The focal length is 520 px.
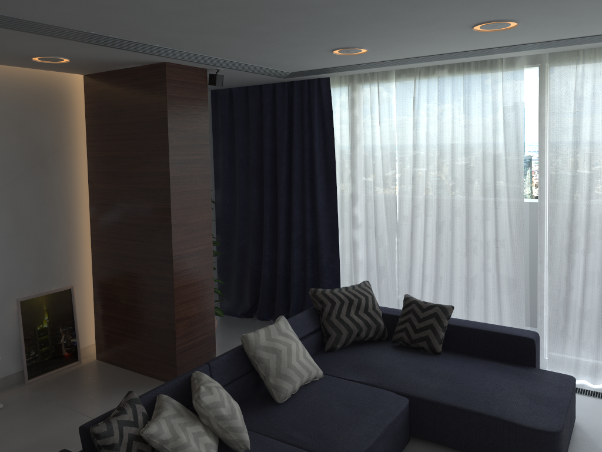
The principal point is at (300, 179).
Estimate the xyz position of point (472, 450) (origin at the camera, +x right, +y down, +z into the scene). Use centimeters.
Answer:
(101, 160, 307)

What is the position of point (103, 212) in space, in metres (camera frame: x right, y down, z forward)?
(-1.72, 0.29, 4.52)

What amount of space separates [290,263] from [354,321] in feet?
5.25

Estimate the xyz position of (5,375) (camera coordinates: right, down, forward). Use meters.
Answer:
(-2.36, 1.57, 4.15)

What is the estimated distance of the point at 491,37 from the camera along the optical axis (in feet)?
11.0

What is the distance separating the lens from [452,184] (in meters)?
4.53

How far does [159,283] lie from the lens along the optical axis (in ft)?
13.7

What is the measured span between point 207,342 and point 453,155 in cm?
265

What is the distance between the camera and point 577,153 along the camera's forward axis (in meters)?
3.90

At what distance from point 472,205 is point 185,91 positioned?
258cm

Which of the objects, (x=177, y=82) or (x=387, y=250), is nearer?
(x=177, y=82)

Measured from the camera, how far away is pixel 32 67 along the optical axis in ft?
13.6

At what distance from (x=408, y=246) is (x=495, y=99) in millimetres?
1525

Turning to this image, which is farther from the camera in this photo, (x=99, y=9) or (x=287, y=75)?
(x=287, y=75)

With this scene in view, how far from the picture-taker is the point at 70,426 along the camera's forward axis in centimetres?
356

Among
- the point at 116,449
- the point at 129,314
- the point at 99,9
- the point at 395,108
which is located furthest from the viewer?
the point at 395,108

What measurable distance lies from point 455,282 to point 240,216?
240cm

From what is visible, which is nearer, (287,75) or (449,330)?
(449,330)

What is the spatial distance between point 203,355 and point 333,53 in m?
2.69

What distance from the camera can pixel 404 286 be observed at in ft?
16.0

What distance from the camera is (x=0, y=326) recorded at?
13.5ft

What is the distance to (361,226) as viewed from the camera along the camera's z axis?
5.09 meters

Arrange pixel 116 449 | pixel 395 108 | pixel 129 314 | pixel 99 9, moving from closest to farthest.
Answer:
pixel 116 449
pixel 99 9
pixel 129 314
pixel 395 108
